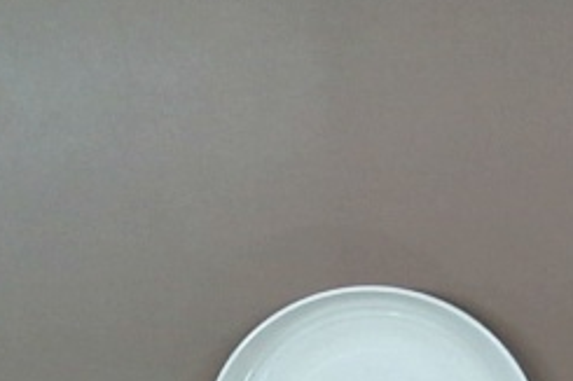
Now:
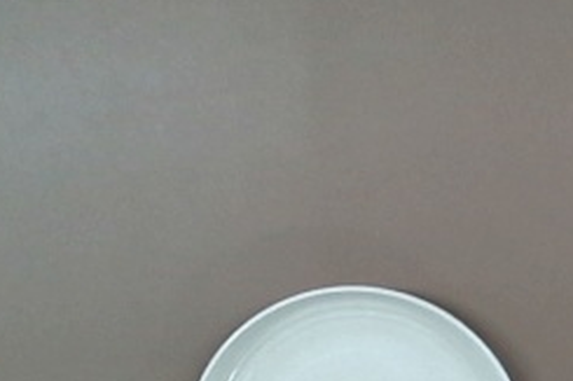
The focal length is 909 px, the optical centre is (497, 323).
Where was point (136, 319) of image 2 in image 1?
[152, 319]
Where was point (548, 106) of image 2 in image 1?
[564, 105]
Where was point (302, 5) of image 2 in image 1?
[318, 5]
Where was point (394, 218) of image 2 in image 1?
[409, 218]
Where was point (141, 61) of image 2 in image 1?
[156, 61]
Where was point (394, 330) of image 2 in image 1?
[410, 330]
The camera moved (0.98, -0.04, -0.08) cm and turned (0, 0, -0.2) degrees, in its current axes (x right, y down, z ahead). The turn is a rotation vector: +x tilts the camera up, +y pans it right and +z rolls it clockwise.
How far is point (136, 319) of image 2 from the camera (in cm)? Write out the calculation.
Match in image 1: (152, 319)
Lens distortion: small
With the camera's turn undone = (152, 319) rotated by (0, 0, 0.2) degrees = (152, 318)
Shift in x = 152 - 136 = 16 px
Pixels from centre = 152 - 497 = -345 px
Depth = (focal length * move right - pixels from centre * move ahead) / shift = (909 * 0.98 - (-345) * (-0.08)) / 16 = (890.82 - 27.6) / 16 = 863.22 / 16 = 54.0 cm
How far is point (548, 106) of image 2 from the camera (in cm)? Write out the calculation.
Match in image 1: (564, 105)
Lens distortion: small
With the camera's turn undone = (564, 105) rotated by (0, 0, 0.2) degrees = (565, 105)
Shift in x = 565 - 548 = 17 px
Pixels from centre = 565 - 497 = 68 px
Depth = (focal length * move right - pixels from centre * move ahead) / shift = (909 * 0.98 - 68 * (-0.08)) / 17 = (890.82 - (-5.44)) / 17 = 896.26 / 17 = 52.7 cm
